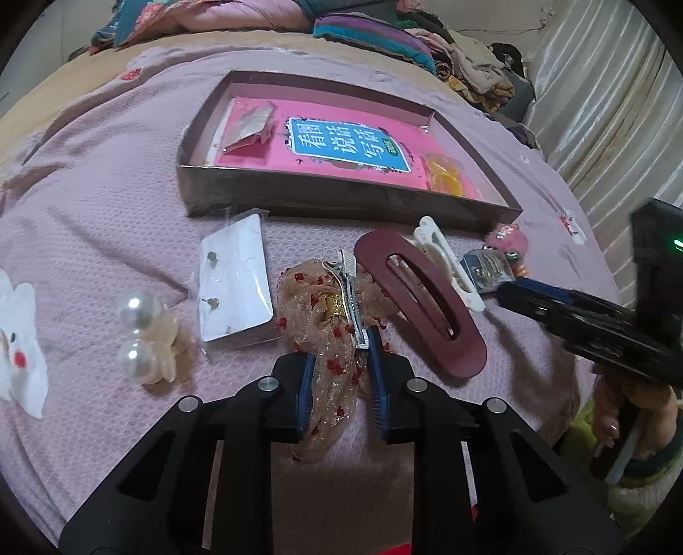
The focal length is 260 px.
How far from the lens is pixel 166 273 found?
4.85 inches

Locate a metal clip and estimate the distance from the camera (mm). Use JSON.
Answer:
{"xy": [350, 300], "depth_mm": 112}

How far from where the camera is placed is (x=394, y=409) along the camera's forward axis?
0.218ft

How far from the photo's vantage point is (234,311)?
11.7 centimetres

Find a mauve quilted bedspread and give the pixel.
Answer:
(107, 214)

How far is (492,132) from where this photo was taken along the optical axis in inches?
20.54

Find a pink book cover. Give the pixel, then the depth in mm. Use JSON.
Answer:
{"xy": [342, 141], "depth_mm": 244}

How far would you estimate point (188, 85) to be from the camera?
24.0cm

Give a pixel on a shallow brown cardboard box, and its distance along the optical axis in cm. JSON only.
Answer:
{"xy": [342, 201], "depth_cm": 16.8}

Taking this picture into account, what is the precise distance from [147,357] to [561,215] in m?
0.62

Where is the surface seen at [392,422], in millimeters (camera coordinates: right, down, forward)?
(14, 40, 61)

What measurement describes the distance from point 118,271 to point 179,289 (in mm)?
45

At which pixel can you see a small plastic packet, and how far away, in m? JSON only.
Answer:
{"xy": [487, 269], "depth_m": 0.184}

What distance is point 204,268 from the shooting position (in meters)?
0.13

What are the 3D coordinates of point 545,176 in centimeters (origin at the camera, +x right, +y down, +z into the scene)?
(49.8, -23.2, 46.3)

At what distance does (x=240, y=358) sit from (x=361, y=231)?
0.12 m

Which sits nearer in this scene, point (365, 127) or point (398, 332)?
point (398, 332)

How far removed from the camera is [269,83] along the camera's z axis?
262 mm

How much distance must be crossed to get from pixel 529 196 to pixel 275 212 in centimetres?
42.0

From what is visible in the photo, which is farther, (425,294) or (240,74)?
(240,74)

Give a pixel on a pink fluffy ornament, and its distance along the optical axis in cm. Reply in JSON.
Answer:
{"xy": [508, 239], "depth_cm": 19.6}

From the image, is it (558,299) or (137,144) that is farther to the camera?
(137,144)

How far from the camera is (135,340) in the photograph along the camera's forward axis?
0.281 feet
